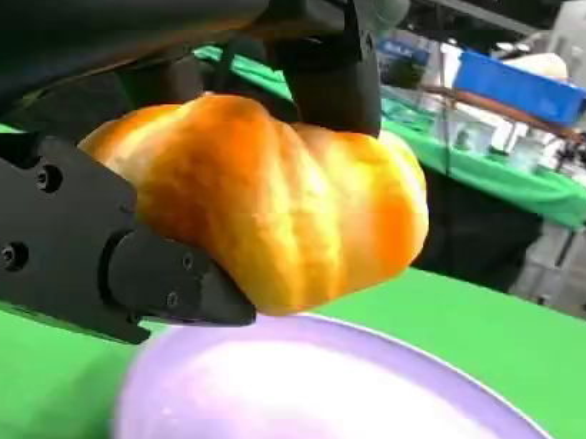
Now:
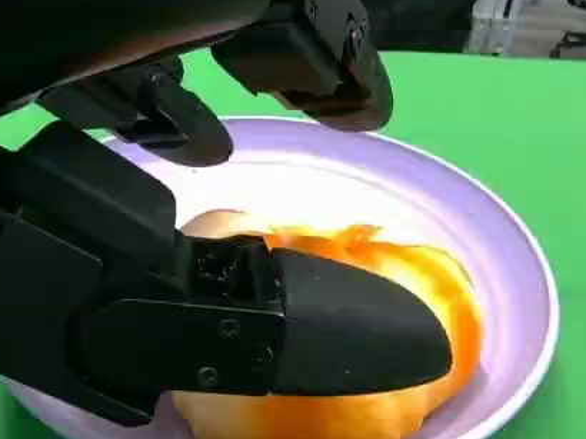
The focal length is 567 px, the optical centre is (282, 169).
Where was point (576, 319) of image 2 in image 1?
out of view
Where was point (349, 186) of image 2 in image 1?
[433, 418]
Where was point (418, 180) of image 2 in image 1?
[504, 432]
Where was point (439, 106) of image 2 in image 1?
[509, 351]
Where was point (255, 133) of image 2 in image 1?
[350, 339]
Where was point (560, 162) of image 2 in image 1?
out of view
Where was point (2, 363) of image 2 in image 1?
on the gripper
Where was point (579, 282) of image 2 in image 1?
out of view
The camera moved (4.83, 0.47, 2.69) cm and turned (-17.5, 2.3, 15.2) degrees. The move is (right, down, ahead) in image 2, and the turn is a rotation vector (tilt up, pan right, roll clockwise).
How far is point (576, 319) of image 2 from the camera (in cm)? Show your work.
Match in image 1: out of view, so can't triangulate
Depth by eye ≈ 20.7 cm
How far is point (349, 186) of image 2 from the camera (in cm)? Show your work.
Match in image 1: (433, 418)
Lens distortion: small
Corrected for the turn = (433, 418) rotated by (17.5, -2.3, -15.2) degrees = (433, 191)
Shift in x = 433 - 349 = 84 px
Pixels from centre = 433 - 282 = 151 px
Depth = (focal length * move right - pixels from centre * move ahead) / shift = (567 * 4.83 - 151 * 2.69) / 84 = (2738.61 - 406.19) / 84 = 2332.42 / 84 = 27.8 cm
